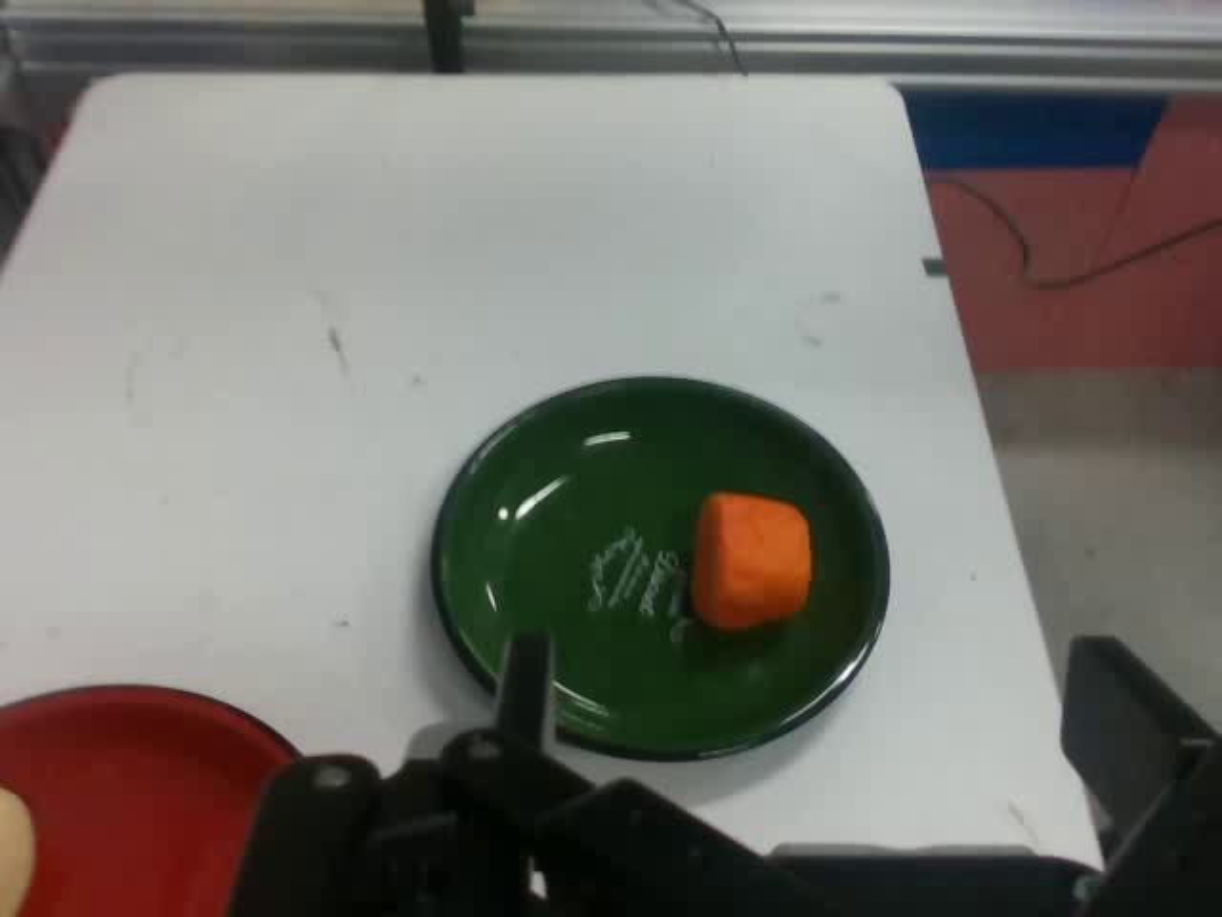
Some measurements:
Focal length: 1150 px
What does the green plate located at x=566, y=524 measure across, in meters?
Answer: around 0.220m
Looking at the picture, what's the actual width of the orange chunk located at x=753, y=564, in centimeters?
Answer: around 5.7cm
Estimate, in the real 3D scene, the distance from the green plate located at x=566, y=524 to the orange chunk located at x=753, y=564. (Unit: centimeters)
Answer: around 11.6cm
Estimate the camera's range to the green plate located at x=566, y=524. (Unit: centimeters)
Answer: around 60.3cm
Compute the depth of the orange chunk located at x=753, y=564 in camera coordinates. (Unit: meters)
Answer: around 0.530m
